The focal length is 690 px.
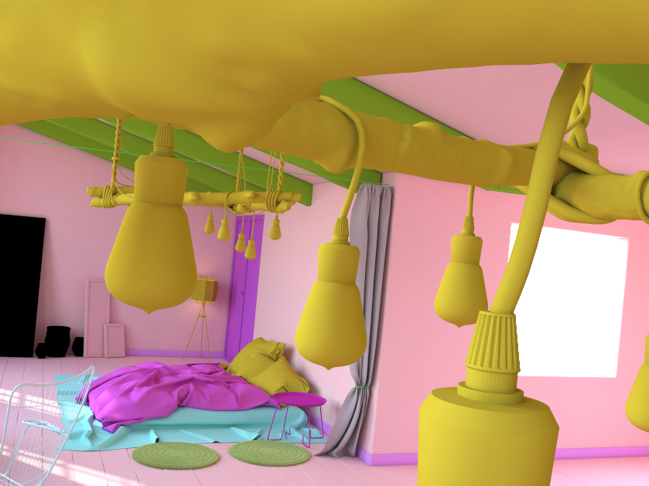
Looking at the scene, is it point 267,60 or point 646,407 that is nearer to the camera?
point 267,60

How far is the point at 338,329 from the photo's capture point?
916 millimetres

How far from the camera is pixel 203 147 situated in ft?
27.6

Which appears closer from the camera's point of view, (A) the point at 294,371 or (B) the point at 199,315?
(A) the point at 294,371

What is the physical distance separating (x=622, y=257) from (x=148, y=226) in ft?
26.7

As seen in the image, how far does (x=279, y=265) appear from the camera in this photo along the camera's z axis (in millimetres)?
9903

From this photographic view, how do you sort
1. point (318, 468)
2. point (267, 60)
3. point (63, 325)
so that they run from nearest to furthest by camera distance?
point (267, 60) → point (318, 468) → point (63, 325)

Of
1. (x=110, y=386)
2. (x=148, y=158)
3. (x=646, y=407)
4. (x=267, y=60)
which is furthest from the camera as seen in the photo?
(x=110, y=386)

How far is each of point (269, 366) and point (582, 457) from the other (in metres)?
3.83

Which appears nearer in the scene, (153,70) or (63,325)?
(153,70)

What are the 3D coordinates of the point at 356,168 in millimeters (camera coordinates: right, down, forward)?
(44, -103, 955)

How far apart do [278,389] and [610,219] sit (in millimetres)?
7096

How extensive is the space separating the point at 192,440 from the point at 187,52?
7.15 metres

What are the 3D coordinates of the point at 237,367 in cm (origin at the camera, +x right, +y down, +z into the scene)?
(-117, 167, 917)

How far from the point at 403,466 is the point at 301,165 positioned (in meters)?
3.17

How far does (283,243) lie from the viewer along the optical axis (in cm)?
983

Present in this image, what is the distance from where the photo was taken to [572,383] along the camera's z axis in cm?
768

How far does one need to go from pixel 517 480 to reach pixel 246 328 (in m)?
11.1

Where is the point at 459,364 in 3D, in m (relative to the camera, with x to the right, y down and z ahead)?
(1.41, 1.26, 7.11)

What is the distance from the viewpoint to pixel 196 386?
25.7ft

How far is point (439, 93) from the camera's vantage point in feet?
14.7

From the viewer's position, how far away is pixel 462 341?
7.12 metres

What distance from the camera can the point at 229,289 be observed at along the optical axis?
40.5 ft
